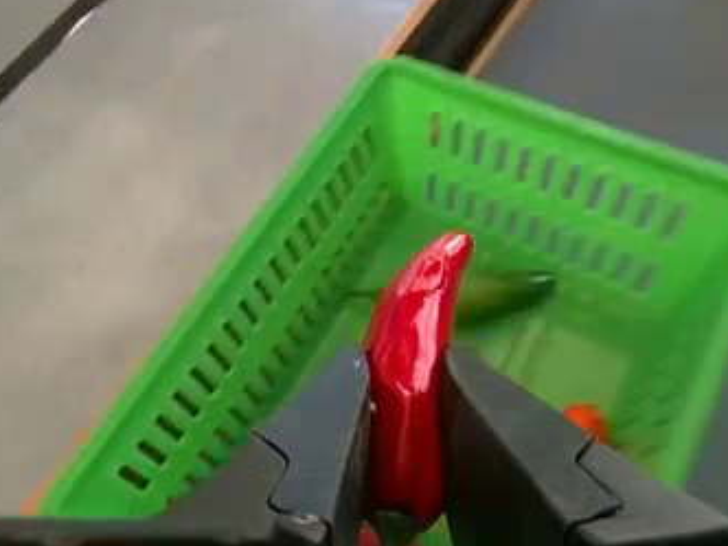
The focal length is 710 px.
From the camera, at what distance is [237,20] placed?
159.2 centimetres

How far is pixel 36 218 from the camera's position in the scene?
1.37m

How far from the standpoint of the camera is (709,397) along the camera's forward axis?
0.15 metres

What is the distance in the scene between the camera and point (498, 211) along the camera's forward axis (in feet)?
0.73

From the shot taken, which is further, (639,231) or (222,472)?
(639,231)

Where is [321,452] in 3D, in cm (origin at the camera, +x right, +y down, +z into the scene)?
(-0.4, 1.7, 6.9)

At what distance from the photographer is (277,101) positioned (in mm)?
1446

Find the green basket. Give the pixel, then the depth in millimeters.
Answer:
(555,266), 221 millimeters

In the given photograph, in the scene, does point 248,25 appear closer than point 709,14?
No

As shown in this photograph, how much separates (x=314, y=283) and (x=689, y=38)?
0.18 meters

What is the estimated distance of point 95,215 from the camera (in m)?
1.36

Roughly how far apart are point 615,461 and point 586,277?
153 mm

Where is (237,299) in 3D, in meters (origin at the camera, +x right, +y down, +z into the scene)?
(-0.033, 0.007, 0.184)

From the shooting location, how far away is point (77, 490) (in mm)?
155

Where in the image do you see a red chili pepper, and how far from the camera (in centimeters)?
(413, 371), 9.7 centimeters

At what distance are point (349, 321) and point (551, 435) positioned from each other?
151mm

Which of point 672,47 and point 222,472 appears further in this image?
point 672,47

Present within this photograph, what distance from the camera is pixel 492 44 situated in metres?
0.28

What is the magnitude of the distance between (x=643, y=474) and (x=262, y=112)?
4.689ft
